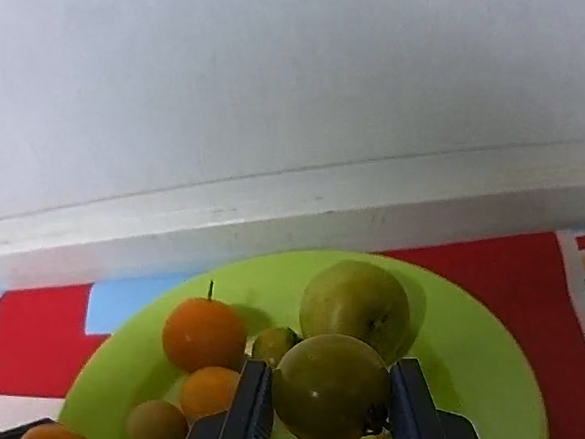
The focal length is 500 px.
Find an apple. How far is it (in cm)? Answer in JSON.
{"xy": [354, 302], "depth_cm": 20.9}
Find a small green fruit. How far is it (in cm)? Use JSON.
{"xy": [333, 389], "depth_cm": 10.9}
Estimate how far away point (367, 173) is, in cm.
27.4
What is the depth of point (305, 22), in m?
0.225
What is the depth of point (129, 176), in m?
0.278
